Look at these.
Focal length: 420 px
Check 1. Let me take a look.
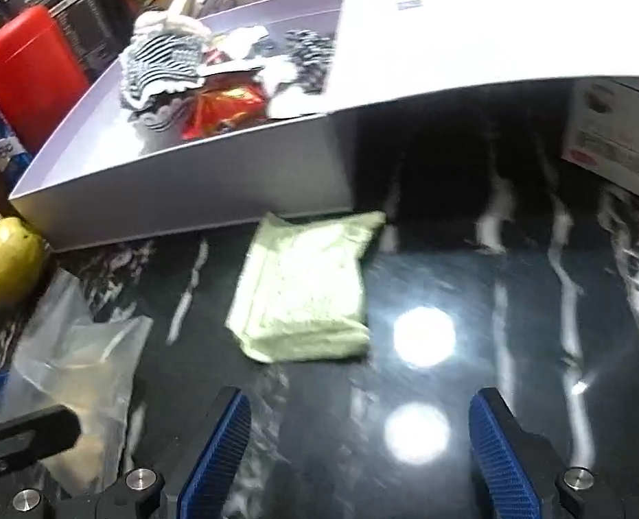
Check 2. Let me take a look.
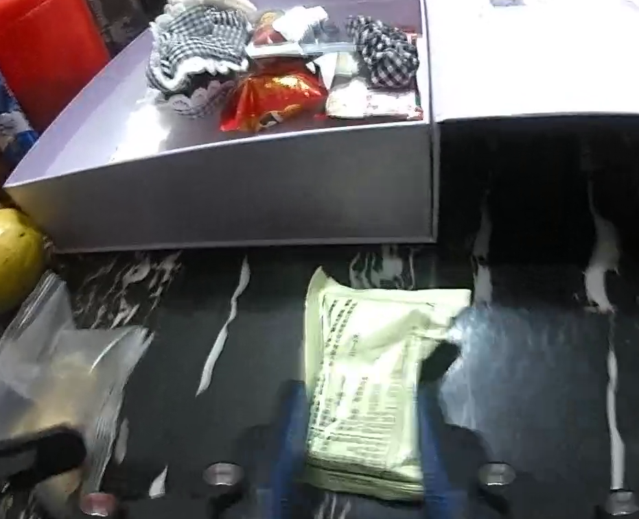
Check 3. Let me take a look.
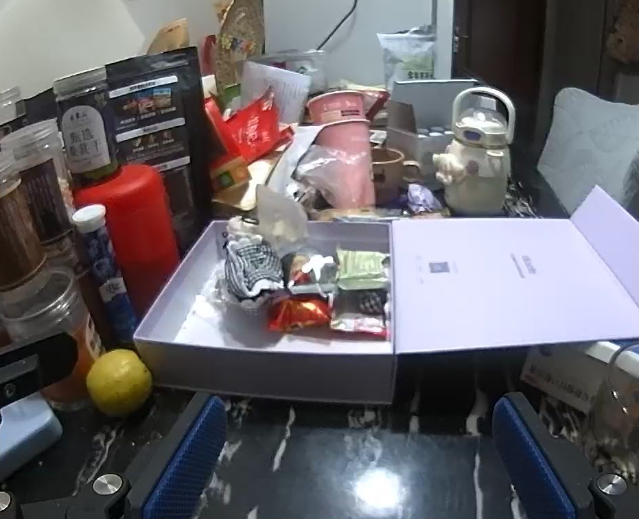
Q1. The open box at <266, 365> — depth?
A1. 324 mm.

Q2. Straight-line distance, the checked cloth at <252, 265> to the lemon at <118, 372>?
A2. 158 mm.

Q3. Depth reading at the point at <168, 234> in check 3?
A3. 443 mm.

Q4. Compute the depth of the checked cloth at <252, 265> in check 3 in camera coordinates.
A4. 398 mm.

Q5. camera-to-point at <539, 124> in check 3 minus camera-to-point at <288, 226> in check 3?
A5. 3008 mm.

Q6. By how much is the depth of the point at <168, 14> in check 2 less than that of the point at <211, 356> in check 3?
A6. 104 mm.

